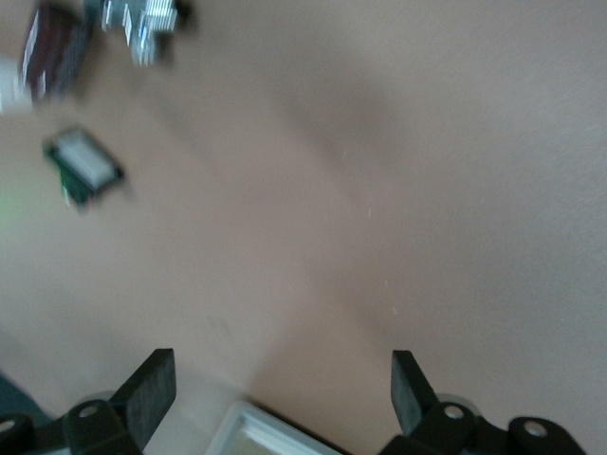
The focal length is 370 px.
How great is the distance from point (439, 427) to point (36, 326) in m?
0.552

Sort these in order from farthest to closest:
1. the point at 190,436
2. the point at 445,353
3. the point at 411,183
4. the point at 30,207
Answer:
the point at 190,436 > the point at 30,207 > the point at 445,353 > the point at 411,183

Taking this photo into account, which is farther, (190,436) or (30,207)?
(190,436)

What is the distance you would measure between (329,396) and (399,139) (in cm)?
26.2

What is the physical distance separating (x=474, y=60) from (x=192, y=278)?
0.275 metres

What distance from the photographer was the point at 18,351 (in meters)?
0.534

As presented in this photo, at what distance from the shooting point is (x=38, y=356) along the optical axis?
1.716ft

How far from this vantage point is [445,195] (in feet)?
0.738

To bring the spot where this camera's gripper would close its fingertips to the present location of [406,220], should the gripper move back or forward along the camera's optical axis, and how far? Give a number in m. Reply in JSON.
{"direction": "forward", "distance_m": 0.077}

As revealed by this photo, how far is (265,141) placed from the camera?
0.803 ft

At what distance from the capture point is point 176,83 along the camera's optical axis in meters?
0.244

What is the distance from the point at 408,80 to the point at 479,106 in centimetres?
4.0

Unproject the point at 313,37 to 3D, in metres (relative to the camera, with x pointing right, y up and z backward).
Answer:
(0.004, 0.108, -0.204)

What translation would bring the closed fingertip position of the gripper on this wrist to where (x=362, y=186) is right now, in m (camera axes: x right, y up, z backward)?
(0.047, 0.092, -0.075)

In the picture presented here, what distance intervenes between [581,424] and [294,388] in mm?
241

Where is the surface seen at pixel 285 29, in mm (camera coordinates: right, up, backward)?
(-12, 114, -206)

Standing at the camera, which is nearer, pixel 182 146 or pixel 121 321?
pixel 182 146

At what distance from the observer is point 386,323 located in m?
0.290

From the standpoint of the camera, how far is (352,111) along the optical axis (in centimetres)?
21.7

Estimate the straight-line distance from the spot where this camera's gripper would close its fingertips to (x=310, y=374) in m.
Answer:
0.204

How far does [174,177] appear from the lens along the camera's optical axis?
28.4 cm

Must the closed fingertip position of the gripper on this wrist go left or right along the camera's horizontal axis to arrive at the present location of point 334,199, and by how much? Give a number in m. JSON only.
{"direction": "right", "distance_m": 0.029}

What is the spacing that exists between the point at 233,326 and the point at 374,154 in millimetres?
218

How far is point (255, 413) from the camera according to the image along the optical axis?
0.393 meters

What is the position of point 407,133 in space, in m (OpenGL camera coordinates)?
(0.059, 0.057, -0.214)

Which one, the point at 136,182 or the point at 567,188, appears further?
the point at 136,182

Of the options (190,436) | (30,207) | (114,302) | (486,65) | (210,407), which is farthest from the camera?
(190,436)
